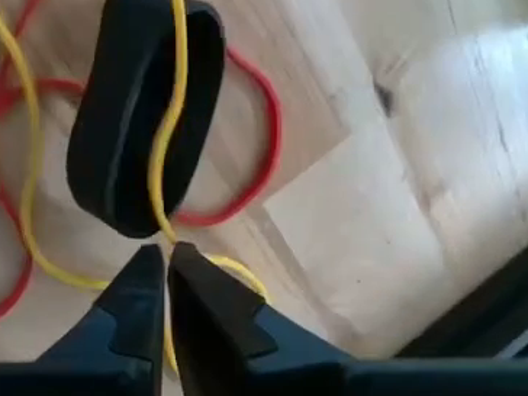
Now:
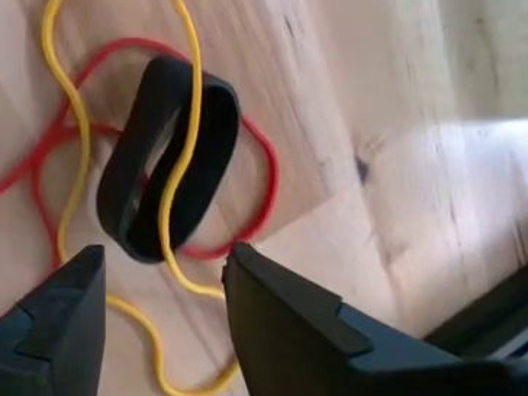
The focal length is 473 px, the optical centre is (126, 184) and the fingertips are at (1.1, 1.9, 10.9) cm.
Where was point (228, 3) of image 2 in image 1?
out of view
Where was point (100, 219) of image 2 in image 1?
[75, 195]
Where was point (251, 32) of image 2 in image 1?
out of view
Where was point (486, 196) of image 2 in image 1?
out of view
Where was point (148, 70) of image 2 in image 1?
[108, 7]
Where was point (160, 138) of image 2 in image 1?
[132, 89]
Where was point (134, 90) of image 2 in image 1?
[92, 34]
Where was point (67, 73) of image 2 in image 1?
[5, 22]
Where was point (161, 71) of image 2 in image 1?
[127, 7]
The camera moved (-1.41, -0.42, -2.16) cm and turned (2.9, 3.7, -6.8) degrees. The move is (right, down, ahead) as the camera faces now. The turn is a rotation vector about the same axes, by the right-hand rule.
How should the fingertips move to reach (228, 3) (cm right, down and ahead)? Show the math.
Same point in image 1: out of view, so can't triangulate
Depth ≈ 13.1 cm
Right of the camera = (x − centre x) × depth / focal length = (228 − 126) × 13.1 / 473 = 2.8 cm
Down from the camera = (y − centre y) × depth / focal length = (3 − 184) × 13.1 / 473 = -5.0 cm
Offset = (right, down, depth) − fingertips = (2.8, -5.0, 13.1) − (1.1, 1.9, 10.9) = (1.7, -6.9, 2.2) cm
Between the fingers? no
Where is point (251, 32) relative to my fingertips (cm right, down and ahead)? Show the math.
Same point in image 1: out of view, so can't triangulate
Depth ≈ 13.5 cm
Right of the camera = (x − centre x) × depth / focal length = (251 − 126) × 13.5 / 473 = 3.6 cm
Down from the camera = (y − centre y) × depth / focal length = (32 − 184) × 13.5 / 473 = -4.3 cm
Offset = (right, down, depth) − fingertips = (3.6, -4.3, 13.5) − (1.1, 1.9, 10.9) = (2.5, -6.2, 2.6) cm
Between the fingers? no
